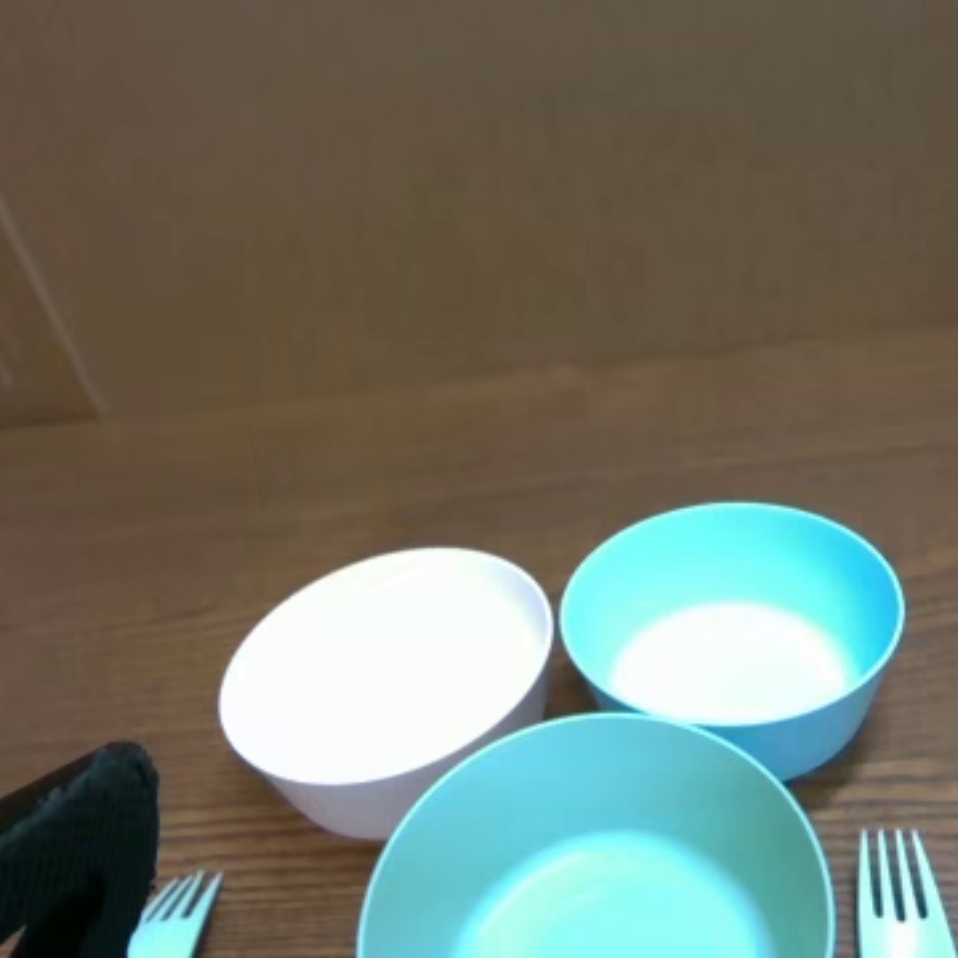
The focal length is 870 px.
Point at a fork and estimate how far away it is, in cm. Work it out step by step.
Location: (900, 916)
Edge pixels: (858, 894), (938, 894)
Span in the image = 938 − 858 = 80 px
Physical span ≈ 2.2 cm
Depth = focal length × physical span / span in the image = 870 × 2.2 / 80 = 23.9 cm
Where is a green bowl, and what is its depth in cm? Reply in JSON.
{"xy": [613, 839], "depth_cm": 27.3}
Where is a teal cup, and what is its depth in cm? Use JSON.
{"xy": [735, 600], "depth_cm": 37.0}
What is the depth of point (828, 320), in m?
0.589
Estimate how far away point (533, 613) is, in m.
0.334
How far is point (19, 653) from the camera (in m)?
0.420
